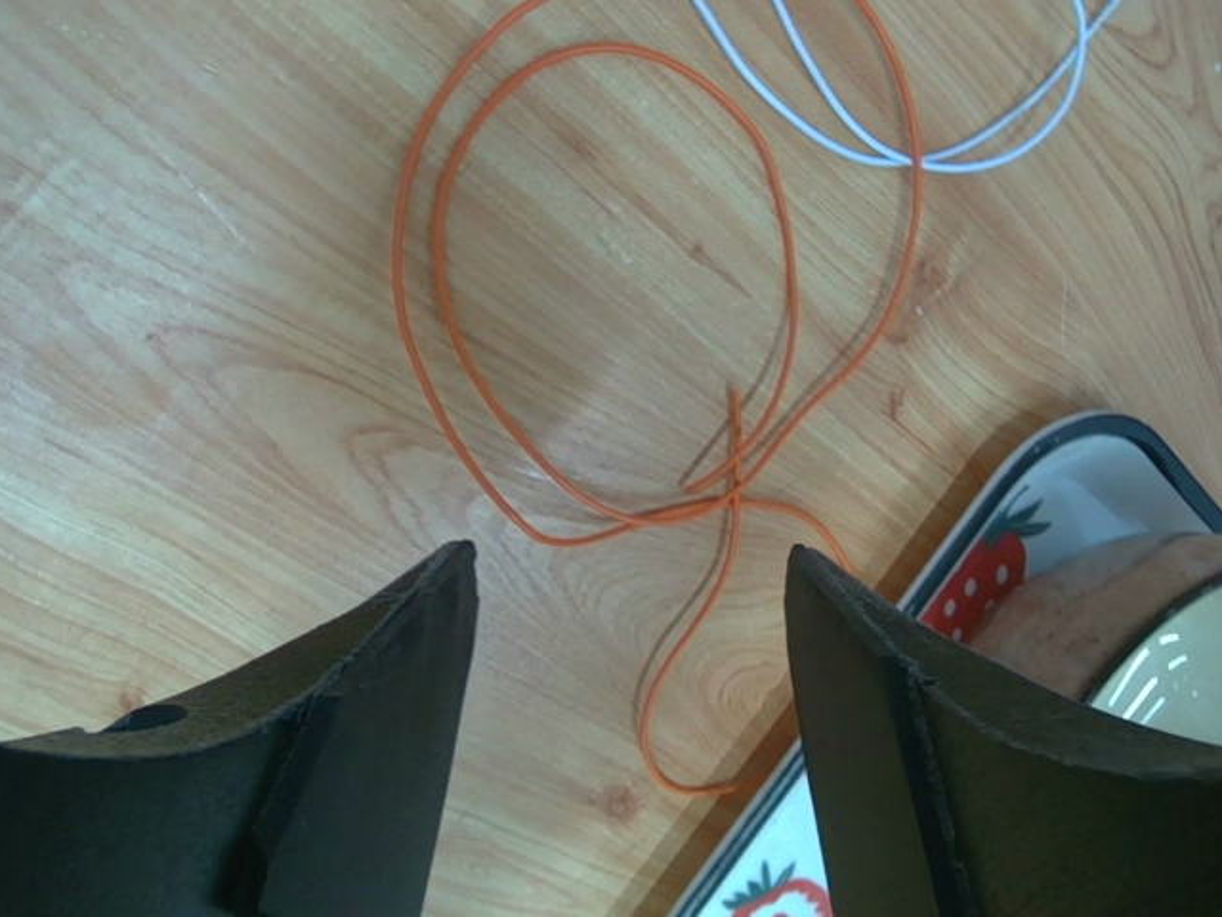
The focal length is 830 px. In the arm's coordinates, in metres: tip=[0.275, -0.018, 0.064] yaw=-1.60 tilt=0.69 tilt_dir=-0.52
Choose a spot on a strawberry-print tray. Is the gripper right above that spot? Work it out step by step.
Strawberry-print tray: at (1095, 486)
Spot straight below the gripper: (543, 476)
Error right in the picture ≈ 0.178 m
Error up in the picture ≈ -0.019 m
Picture right, in the arm's axes = (cos(yaw), sin(yaw)) = (cos(-1.60), sin(-1.60)) = (-0.029, -1.000)
Picture up, in the arm's axes = (-sin(yaw), cos(yaw)) = (1.000, -0.029)
Move = error right · picture right + error up · picture up = 0.178 · (-0.029, -1.000) + (-0.019) · (1.000, -0.029) = (-0.024, -0.177) m
New position = tip + move = (0.275, -0.018) + (-0.024, -0.177) = (0.251, -0.195) m
Distance to move = √((-0.024)² + (-0.177)²) = 0.179 m
Lined up (within 0.02 m)? 0.179 ≥ 0.02, so no
